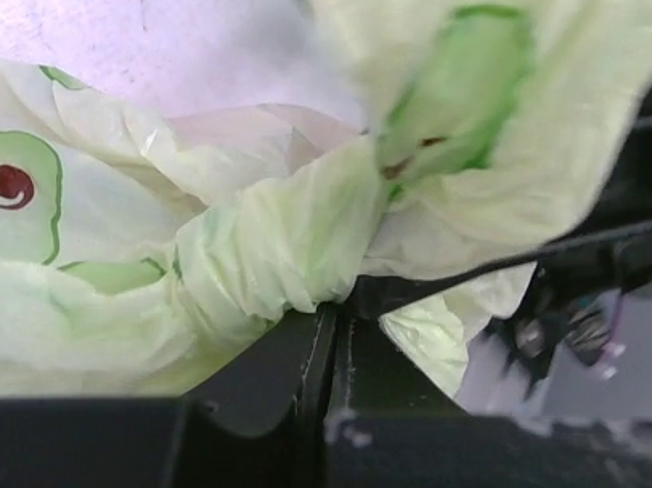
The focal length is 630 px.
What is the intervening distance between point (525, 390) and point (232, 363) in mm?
429

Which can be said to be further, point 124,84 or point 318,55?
point 318,55

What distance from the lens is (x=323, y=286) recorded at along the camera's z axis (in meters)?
0.114

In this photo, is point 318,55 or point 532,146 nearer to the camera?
point 532,146

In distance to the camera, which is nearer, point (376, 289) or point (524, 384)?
point (376, 289)

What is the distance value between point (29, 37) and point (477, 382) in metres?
0.350

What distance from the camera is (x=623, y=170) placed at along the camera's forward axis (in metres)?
0.125

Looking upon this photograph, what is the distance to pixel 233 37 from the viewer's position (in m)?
0.395

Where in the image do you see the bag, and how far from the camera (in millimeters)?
(252, 259), 117 millimeters

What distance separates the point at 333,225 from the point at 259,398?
4.2cm

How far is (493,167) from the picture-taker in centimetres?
7.6

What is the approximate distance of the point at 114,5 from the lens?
349 mm

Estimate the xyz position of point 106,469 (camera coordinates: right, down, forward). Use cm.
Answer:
(-1.1, 1.1, 3.3)

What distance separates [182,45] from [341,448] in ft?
1.210

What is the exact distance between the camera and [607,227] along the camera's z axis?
0.121m

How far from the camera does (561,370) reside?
51.3 cm

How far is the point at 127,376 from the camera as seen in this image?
0.136 meters

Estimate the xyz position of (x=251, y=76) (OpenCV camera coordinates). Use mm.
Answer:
(-46, -105, 395)
